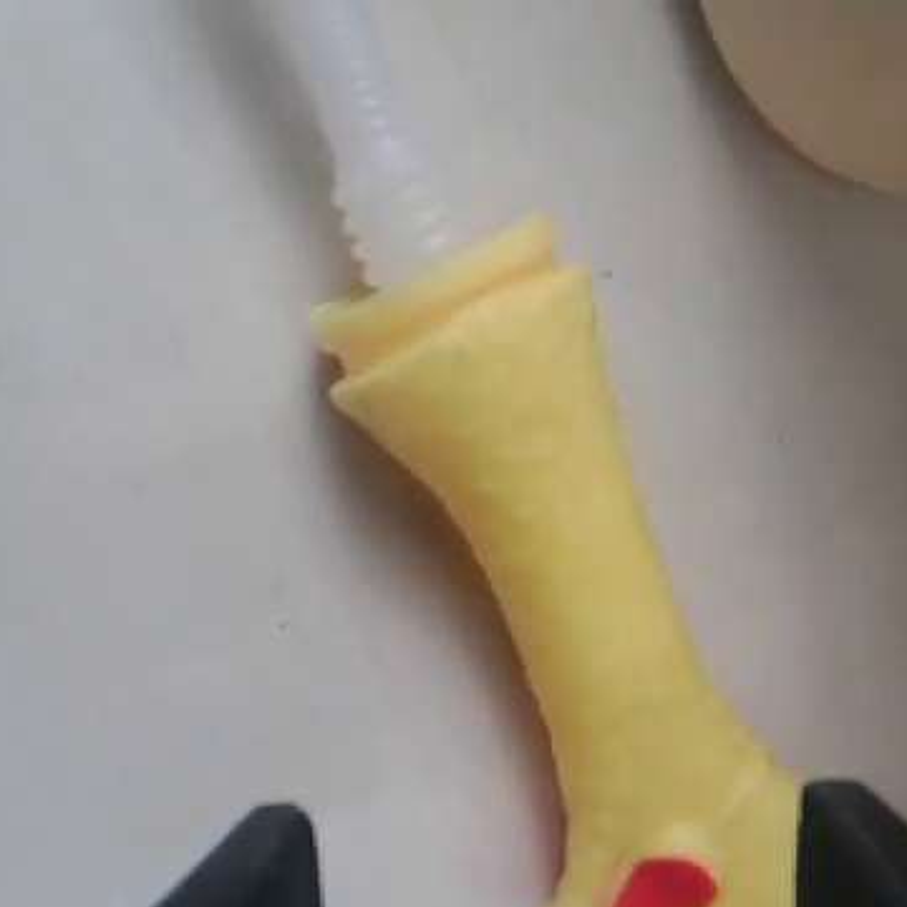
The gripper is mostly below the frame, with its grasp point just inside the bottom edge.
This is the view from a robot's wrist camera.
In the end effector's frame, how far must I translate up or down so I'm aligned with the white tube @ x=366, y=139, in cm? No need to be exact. 7 centimetres up
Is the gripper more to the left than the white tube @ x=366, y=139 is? no
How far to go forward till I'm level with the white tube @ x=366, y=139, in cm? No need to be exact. 7 centimetres
